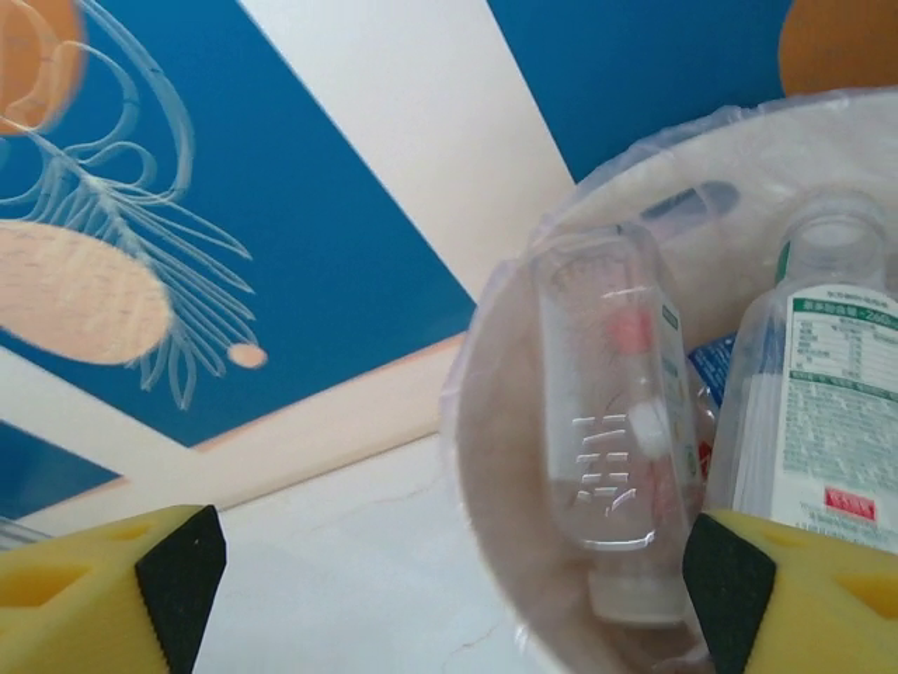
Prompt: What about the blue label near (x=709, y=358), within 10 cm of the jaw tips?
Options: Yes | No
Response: No

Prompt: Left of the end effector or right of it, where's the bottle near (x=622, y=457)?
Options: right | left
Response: right

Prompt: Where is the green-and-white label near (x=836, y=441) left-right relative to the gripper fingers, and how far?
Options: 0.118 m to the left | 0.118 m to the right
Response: 0.118 m to the right

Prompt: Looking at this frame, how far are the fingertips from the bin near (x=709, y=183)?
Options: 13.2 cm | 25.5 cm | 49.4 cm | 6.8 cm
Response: 25.5 cm

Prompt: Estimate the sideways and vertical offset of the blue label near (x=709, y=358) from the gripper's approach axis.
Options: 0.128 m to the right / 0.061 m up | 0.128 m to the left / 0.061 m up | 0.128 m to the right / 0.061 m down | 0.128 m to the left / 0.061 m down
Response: 0.128 m to the right / 0.061 m down

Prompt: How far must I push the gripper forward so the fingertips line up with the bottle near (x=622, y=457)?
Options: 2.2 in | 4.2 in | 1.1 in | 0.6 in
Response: 4.2 in

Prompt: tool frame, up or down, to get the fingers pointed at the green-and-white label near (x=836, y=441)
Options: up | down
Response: down

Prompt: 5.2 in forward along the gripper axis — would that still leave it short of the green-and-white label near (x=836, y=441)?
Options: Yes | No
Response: No

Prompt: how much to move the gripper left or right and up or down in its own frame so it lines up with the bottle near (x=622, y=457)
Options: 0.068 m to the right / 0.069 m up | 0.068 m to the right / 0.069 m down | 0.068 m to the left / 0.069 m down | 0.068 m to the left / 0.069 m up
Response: 0.068 m to the right / 0.069 m down

